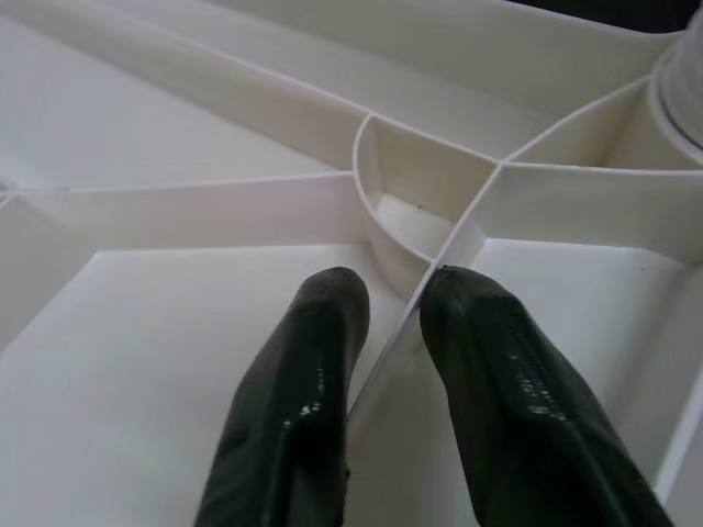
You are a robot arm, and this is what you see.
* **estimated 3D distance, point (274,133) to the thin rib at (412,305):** 113 millimeters
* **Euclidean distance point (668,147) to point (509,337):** 79 millimeters
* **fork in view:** Nope
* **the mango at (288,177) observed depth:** No mango in view
